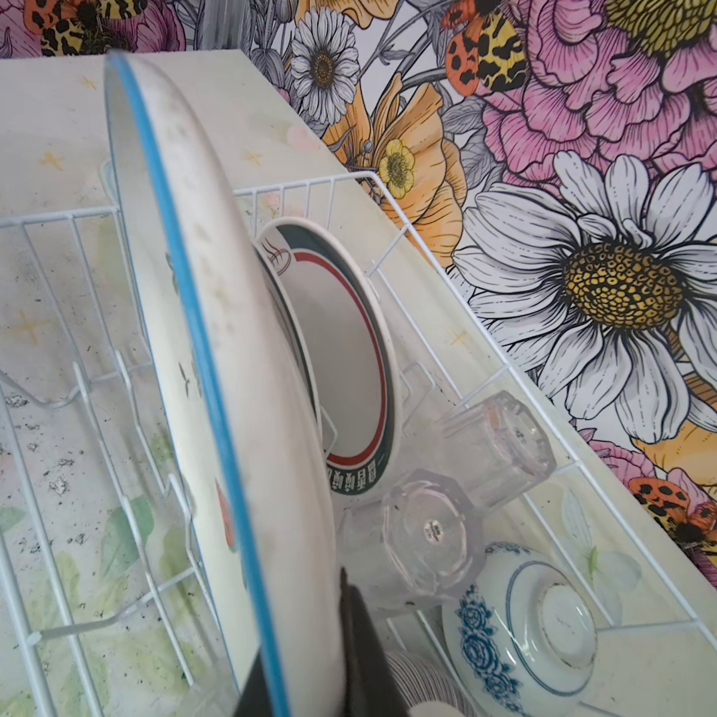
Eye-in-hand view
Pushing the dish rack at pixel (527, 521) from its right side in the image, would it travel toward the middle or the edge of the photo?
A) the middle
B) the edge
A
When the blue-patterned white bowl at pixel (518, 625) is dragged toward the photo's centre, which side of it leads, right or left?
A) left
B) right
A
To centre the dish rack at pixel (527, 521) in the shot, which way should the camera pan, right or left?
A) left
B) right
B
